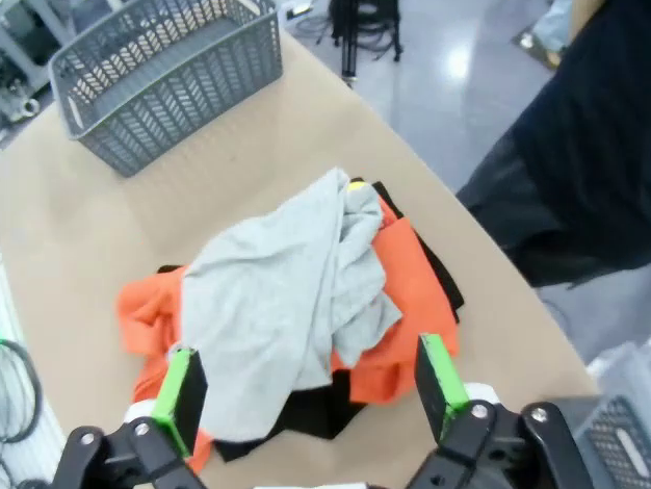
Q: How much distance separates the camera from pixel x=604, y=303 in centimetres?
A: 122.7 centimetres
Q: Camera distance of pixel x=92, y=391 in centimetres?
A: 39.1 centimetres
Q: How far off is pixel x=604, y=303 from pixel x=301, y=163 in centimetres?
A: 142.8 centimetres
Q: Which one is less deep in the scene, pixel x=301, y=163 or pixel x=621, y=412?
A: pixel x=621, y=412
Q: Which is more close to camera, pixel x=359, y=238 or pixel x=478, y=143?
A: pixel x=359, y=238
